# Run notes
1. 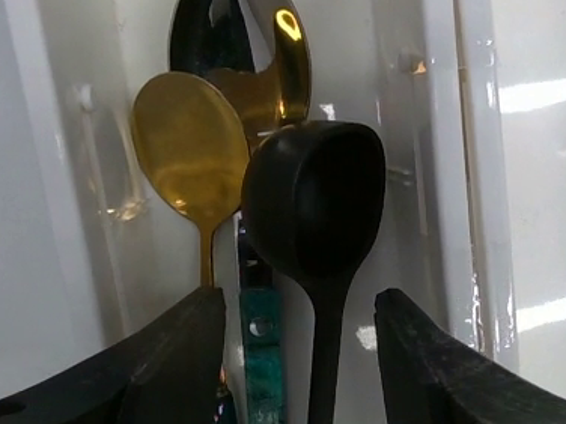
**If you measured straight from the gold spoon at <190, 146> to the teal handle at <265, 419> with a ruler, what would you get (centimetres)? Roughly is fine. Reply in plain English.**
The distance is about 9 cm.

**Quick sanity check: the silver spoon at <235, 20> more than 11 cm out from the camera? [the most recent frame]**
Yes

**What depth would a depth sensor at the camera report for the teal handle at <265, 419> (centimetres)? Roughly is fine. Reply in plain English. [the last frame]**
I'd estimate 19 cm.

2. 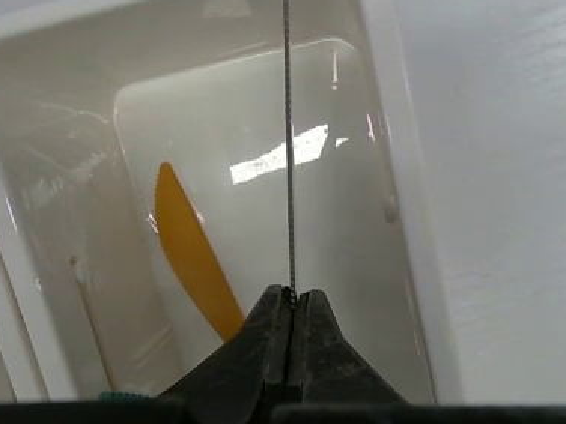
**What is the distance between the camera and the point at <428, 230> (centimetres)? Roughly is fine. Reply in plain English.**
I'd estimate 12 cm.

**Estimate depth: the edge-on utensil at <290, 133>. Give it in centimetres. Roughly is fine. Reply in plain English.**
Approximately 18 cm.

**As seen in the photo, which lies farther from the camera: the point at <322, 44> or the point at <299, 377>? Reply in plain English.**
I think the point at <322, 44>.

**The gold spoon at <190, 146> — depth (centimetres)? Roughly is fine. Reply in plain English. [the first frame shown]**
Around 17 cm.

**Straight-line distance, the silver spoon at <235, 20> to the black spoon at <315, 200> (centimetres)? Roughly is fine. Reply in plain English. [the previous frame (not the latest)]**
The distance is about 5 cm.

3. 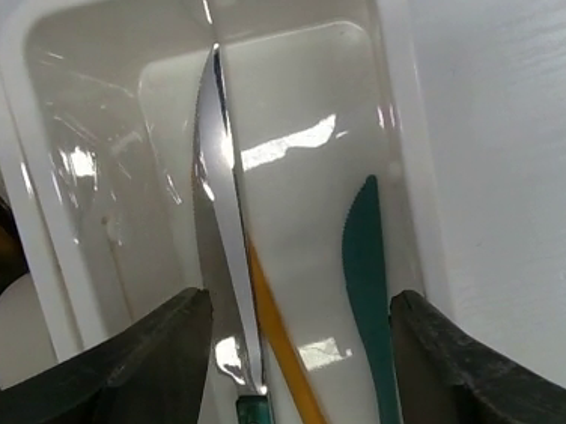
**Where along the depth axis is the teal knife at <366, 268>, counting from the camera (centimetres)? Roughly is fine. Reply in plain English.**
It's roughly 20 cm from the lens.

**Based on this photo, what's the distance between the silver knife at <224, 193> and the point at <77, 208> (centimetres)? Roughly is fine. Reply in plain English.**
6 cm

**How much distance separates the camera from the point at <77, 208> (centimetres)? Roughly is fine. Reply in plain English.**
I'd say 16 cm.

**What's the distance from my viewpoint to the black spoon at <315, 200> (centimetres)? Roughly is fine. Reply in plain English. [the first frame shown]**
It's 16 cm away.

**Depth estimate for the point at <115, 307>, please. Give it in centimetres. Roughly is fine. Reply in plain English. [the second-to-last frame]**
The point at <115, 307> sits about 17 cm away.

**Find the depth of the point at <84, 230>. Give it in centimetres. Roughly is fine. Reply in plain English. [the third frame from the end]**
Around 14 cm.

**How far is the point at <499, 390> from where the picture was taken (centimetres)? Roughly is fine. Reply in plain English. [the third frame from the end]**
I'd estimate 8 cm.

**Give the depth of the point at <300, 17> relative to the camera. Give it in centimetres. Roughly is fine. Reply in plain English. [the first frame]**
19 cm.

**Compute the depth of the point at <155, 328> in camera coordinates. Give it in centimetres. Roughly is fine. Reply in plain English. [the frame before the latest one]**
Close to 19 cm.

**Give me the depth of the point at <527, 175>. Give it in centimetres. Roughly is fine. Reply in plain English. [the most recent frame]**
Its depth is about 19 cm.

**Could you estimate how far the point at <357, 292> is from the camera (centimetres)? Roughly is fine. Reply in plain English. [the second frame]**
Estimated at 19 cm.

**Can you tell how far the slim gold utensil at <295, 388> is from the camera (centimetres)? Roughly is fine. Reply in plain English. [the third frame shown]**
I'd say 21 cm.

